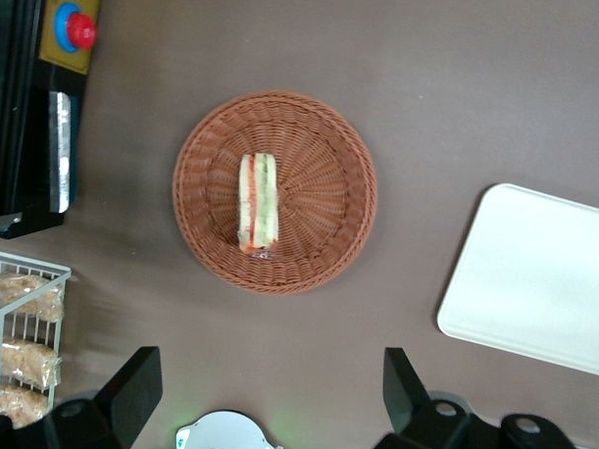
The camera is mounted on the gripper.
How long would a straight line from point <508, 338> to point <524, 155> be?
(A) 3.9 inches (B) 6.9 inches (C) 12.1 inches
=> (C)
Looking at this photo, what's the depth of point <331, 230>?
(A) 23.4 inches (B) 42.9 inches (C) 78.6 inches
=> (A)
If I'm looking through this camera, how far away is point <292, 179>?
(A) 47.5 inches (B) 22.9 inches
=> (B)
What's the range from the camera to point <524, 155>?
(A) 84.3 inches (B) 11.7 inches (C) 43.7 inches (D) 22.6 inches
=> (D)
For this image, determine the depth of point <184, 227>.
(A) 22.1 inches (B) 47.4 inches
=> (A)
